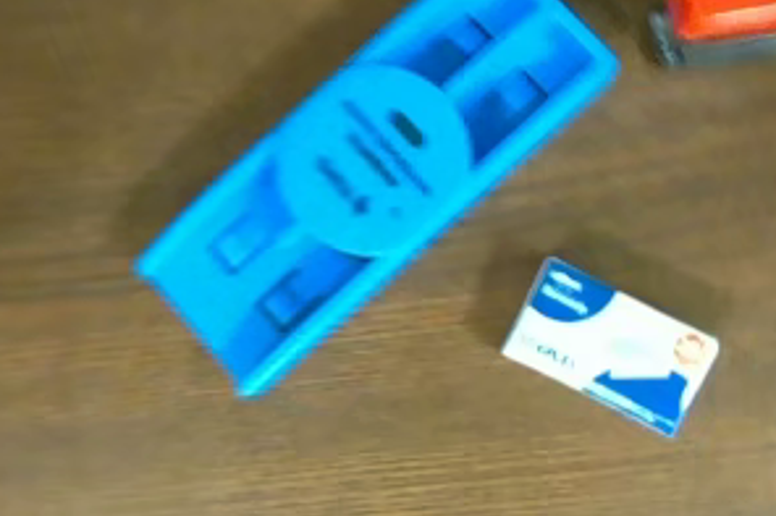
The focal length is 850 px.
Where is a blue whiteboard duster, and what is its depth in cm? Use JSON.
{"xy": [488, 64], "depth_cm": 24.1}
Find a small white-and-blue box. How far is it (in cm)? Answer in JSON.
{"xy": [593, 336], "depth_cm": 23.6}
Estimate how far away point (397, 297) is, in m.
0.257
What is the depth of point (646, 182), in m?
0.256
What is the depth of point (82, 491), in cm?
25.7
